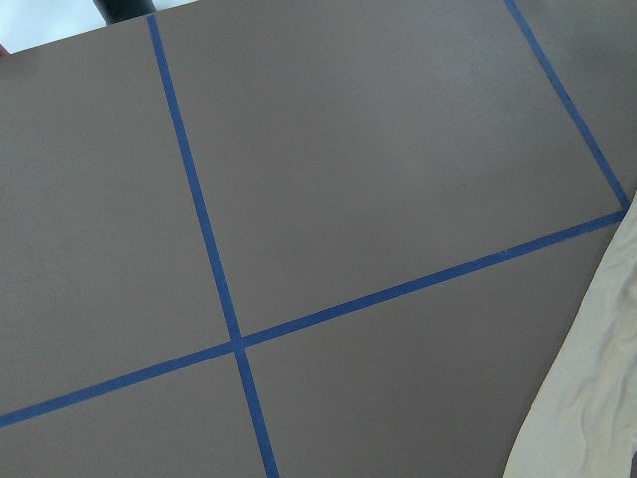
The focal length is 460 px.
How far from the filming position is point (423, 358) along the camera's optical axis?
16.33 inches

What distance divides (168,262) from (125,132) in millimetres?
155

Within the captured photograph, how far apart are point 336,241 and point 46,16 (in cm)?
51.5

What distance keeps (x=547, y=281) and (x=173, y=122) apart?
40.9cm

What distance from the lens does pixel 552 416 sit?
394 mm

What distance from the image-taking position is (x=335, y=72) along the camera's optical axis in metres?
0.509

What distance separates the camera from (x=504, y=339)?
0.418 m

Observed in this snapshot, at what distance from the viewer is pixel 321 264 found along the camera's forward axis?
0.444 meters

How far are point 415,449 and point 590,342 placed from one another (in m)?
0.182

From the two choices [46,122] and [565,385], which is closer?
[565,385]

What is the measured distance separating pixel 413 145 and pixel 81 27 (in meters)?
0.470

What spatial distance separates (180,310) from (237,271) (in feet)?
0.208

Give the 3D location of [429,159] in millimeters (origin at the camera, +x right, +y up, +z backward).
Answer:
(113, 84, -474)

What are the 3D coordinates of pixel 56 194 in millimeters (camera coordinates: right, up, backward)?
(-269, 48, -473)

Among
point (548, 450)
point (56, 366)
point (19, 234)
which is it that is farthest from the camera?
point (19, 234)

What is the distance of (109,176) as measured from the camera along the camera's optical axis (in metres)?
0.477

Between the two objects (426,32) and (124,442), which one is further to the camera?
(426,32)

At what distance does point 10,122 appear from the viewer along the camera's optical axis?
500 mm

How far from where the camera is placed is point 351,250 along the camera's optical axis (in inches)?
17.60

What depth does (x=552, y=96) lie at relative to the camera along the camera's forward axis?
492 millimetres

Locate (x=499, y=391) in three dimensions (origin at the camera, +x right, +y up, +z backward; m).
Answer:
(0.158, -0.131, -0.405)

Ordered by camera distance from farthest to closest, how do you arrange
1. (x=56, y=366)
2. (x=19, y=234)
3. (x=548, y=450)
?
(x=19, y=234)
(x=56, y=366)
(x=548, y=450)

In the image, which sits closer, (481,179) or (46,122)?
(481,179)
